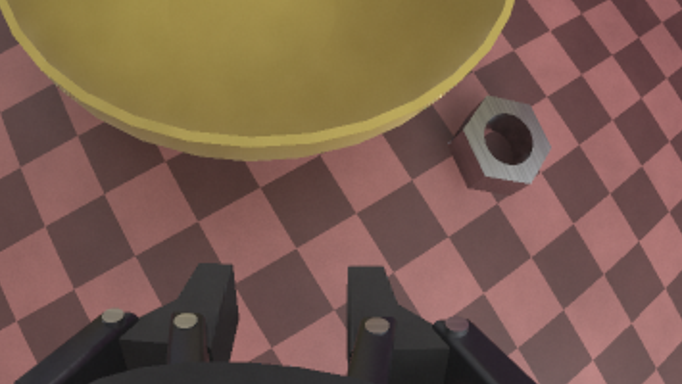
### what is distance of pixel (x=636, y=216) to the camera
I need it in cm.
26.4

### Guess how far the nut seen at (x=517, y=137) is from the lens. I need it in cm.
25.2

### i need the depth for pixel (x=527, y=216)
I need it in cm.
25.3

### Give me the range from the camera to pixel (x=62, y=273). I need it in cm.
21.0

### Depth of pixel (x=531, y=365) from the viewer? I need it in cm.
23.4

### What's the range from the camera to pixel (x=602, y=70)? I need it in cm.
28.4

### Checking: how far is pixel (x=654, y=217) from my camera right now? I need it in cm.
26.6

